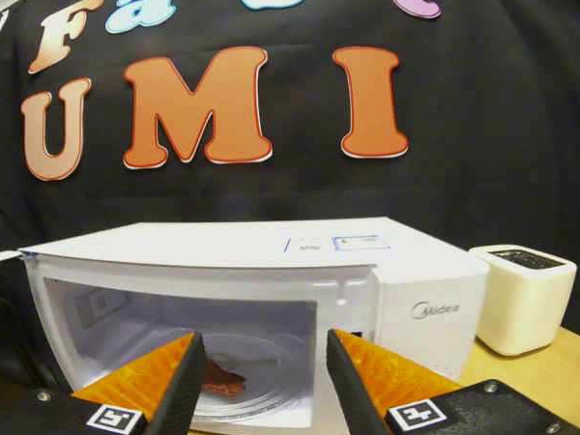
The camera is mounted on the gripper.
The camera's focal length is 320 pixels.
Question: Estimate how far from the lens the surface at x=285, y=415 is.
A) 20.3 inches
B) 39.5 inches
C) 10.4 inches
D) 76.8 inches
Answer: C

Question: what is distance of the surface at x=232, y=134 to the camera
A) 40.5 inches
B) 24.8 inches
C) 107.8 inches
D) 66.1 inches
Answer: B

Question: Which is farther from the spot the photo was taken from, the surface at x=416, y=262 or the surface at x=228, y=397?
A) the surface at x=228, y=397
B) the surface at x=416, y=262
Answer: A

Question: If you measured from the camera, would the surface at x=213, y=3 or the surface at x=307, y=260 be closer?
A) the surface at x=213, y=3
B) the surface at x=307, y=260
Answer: B

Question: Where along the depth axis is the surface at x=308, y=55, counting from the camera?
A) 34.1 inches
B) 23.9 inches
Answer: B

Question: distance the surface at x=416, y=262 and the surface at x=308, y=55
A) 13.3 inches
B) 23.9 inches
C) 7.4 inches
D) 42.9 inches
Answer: B

